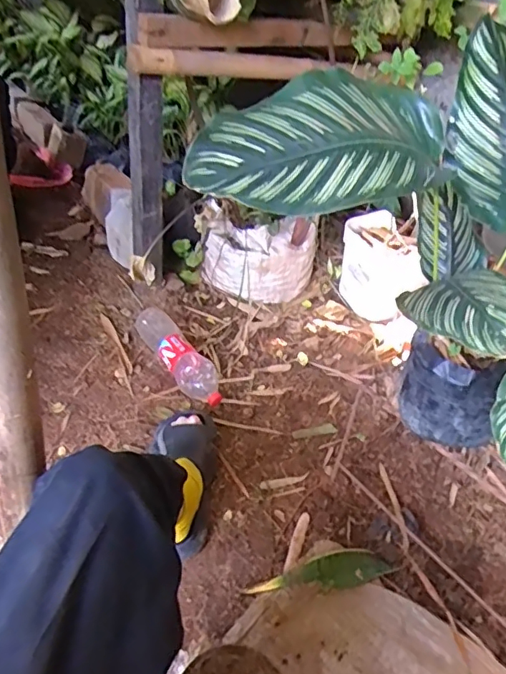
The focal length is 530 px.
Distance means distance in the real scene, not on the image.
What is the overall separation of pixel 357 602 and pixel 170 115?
1.364 metres

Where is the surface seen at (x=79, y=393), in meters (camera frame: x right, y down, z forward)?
(-0.387, 0.127, 1.186)

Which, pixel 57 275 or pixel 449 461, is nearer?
pixel 449 461

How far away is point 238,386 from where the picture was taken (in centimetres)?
127.6

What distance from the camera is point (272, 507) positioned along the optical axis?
3.329 feet

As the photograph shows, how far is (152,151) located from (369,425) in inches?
31.53

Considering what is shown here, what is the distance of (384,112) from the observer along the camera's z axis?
1.886 ft

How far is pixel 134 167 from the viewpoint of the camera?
1245 mm

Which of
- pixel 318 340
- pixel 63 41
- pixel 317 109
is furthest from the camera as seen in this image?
pixel 63 41

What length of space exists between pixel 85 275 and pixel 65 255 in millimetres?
127

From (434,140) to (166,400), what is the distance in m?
0.824

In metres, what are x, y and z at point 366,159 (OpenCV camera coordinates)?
(0.113, -0.177, 0.530)

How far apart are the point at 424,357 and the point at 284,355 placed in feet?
2.146

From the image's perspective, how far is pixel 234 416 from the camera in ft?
3.930

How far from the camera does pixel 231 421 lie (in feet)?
3.887

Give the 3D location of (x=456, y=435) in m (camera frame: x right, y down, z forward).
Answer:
(0.291, 0.141, 0.762)

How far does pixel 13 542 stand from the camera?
0.450m

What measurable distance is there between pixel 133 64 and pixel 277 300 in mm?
722

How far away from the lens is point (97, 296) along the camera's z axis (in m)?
1.457

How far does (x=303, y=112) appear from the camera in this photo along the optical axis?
1.829ft

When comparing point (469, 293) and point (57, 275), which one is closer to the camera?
point (469, 293)

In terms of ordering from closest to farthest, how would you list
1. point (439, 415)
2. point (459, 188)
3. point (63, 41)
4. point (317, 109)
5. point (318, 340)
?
point (317, 109) < point (459, 188) < point (439, 415) < point (318, 340) < point (63, 41)

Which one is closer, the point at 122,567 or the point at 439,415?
the point at 122,567
